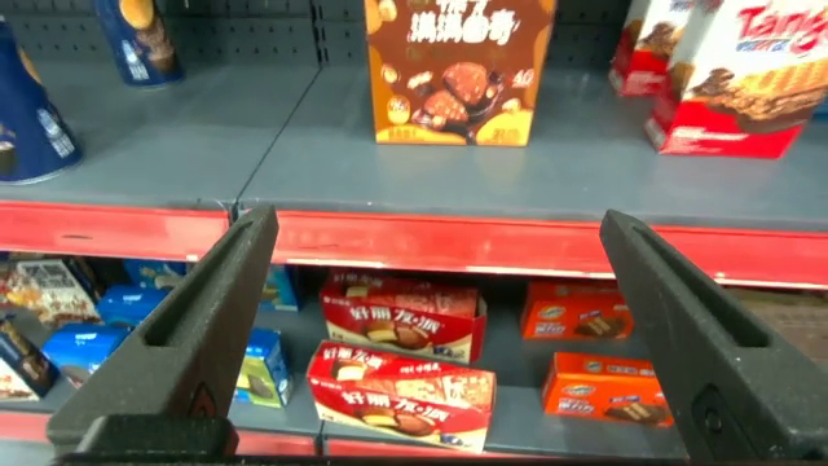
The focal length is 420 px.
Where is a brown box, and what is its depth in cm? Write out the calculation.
Location: (456, 49)
Endpoints: (370, 73), (541, 73)
Size in pixels = 541 − 370 = 171 px
Actual size ≈ 13.7 cm
Depth = focal length × actual size / size in pixels = 420 × 13.7 / 171 = 33.6 cm
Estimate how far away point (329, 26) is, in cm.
53.4
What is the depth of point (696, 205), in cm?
31.0
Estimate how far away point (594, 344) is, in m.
0.717
